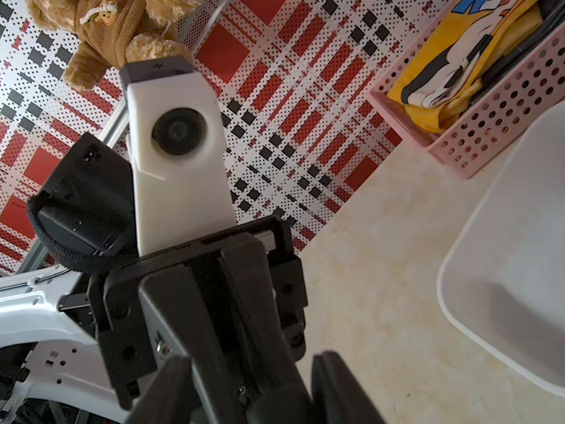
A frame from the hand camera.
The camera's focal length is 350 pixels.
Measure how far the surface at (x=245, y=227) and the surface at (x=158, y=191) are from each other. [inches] 2.0 in
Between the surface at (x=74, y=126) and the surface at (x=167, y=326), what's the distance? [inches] 23.4 in
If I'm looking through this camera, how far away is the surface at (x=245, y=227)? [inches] 7.2 in
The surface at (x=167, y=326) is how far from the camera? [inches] 5.0 in
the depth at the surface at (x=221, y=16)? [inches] 21.7 in
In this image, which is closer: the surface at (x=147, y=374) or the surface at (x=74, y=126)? the surface at (x=147, y=374)
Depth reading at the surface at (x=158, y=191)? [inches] 6.0 in
